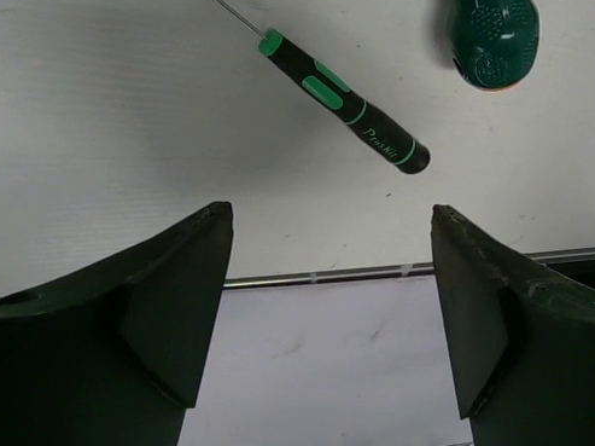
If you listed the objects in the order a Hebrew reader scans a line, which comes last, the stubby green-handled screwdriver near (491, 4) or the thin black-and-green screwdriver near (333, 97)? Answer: the thin black-and-green screwdriver
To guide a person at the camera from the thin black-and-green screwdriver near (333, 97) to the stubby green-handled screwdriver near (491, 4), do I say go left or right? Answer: right
